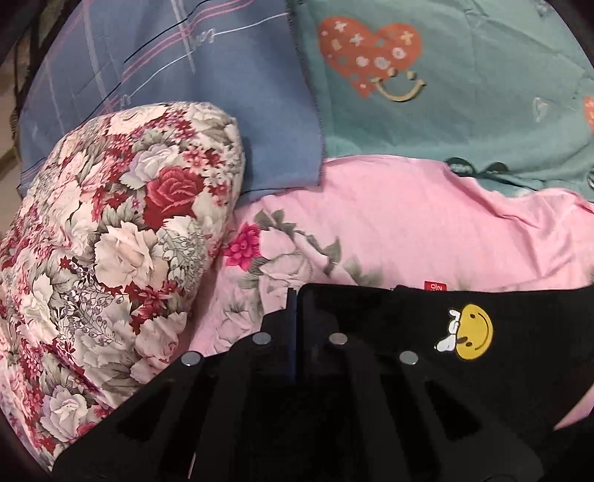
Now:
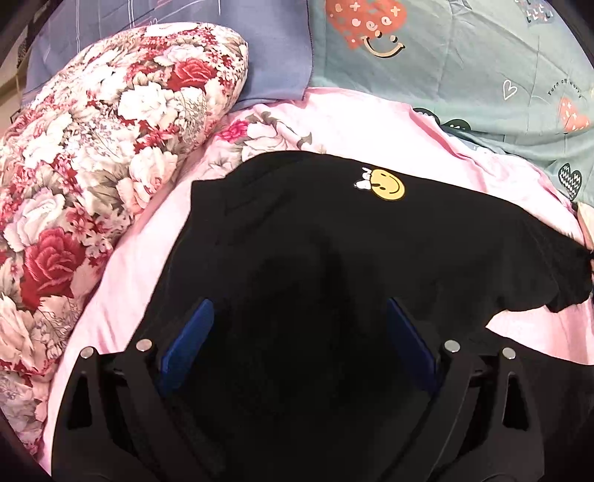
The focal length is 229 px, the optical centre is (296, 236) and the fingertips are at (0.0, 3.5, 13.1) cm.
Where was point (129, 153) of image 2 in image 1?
[129, 335]
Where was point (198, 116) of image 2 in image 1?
[196, 252]
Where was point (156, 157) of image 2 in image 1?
[161, 326]
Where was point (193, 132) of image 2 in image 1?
[195, 273]
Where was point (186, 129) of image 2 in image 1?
[185, 277]
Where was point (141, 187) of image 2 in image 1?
[156, 361]
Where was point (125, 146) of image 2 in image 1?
[121, 328]
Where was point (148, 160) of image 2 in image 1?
[153, 334]
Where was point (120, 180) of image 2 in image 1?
[132, 366]
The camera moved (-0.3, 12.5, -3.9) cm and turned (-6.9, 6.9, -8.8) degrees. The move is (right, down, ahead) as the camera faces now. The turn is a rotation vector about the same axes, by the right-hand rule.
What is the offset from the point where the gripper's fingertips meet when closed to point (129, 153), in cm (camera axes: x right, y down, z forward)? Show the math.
Same point in image 1: (129, 335)
Lens distortion: too large to triangulate
Depth by eye ~ 17.1 cm
Right of the camera ~ -16.5 cm
Down from the camera ~ -8.2 cm
Offset = (right, down, depth) - fingertips = (-16.5, -8.2, 17.1) - (0.0, 3.5, 13.1) = (-16.5, -11.7, 4.0) cm
Would the fingertips close on that exact spot? no
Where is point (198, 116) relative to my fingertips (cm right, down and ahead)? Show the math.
Same point in image 1: (196, 252)
Lens distortion: too large to triangulate
Depth by eye ~ 24.4 cm
Right of the camera ~ -12.5 cm
Down from the camera ~ -15.3 cm
Offset = (right, down, depth) - fingertips = (-12.5, -15.3, 24.4) - (0.0, 3.5, 13.1) = (-12.5, -18.8, 11.3) cm
Would the fingertips close on that exact spot? no
